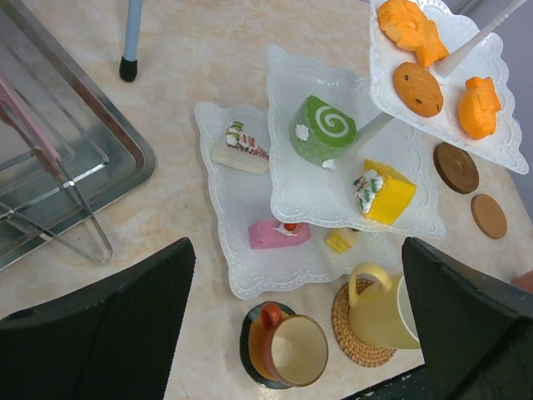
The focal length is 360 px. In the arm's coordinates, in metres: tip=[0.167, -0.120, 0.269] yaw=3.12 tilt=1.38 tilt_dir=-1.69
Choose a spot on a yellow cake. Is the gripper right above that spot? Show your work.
Yellow cake: at (384, 187)
Spot straight below the gripper: (175, 328)
Error right in the picture ≈ 0.132 m
Error up in the picture ≈ 0.107 m
Picture right, in the arm's axes = (cos(yaw), sin(yaw)) = (cos(3.12), sin(3.12)) = (-1.000, 0.022)
Picture up, in the arm's axes = (-sin(yaw), cos(yaw)) = (-0.022, -1.000)
Move = error right × picture right + error up × picture up = 0.132 × (-1.000, 0.022) + 0.107 × (-0.022, -1.000) = (-0.134, -0.104) m
New position = tip + move = (0.167, -0.120) + (-0.134, -0.104) = (0.033, -0.224) m
Distance to move = √((-0.134)² + (-0.104)²) = 0.170 m
Lined up (within 0.02 m)? 0.170 ≥ 0.02, so no
